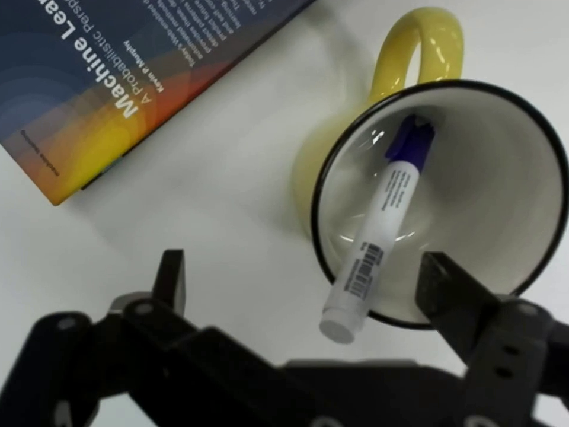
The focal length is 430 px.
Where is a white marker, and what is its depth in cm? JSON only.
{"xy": [380, 219], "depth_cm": 17.5}
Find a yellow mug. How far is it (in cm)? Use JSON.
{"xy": [504, 153], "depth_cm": 17.7}
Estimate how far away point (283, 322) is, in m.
0.267
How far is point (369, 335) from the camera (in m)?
0.268
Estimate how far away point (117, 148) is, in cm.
19.9
